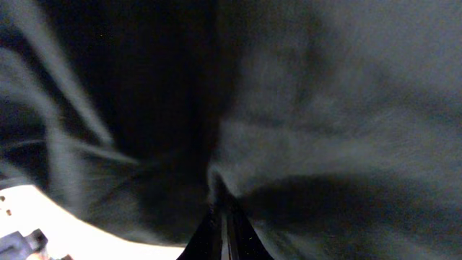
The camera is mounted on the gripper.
Find the left/right offset of the dark cloth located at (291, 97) relative to the tips of the gripper.
A: 0.9 inches left
B: 0.9 inches right
B

remaining gripper advance to the dark cloth? Give it in inches.
0.3 inches.

How far is the dark cloth from the tool's pointing line, up or down, in the wrist camera image?
A: 1.9 inches down
B: 1.9 inches up
B

